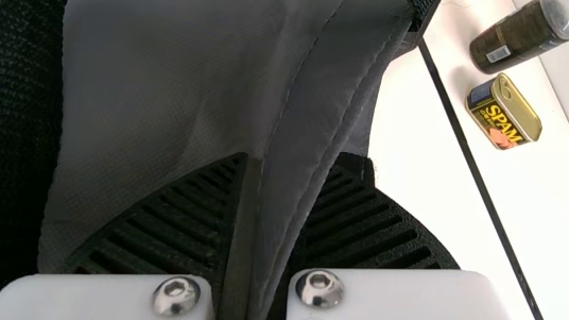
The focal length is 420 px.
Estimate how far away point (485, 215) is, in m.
0.508
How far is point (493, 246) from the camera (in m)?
0.498
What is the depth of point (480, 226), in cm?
49.6
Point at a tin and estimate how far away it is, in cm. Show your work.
Location: (500, 111)
Edge pixels: (481, 84), (524, 143)
Apparent size = √((524 - 481)² + (143 - 84)²) = 73 px
True size ≈ 9.6 cm
Depth = focal length · true size / apparent size = 420 · 9.6 / 73 = 55.2 cm
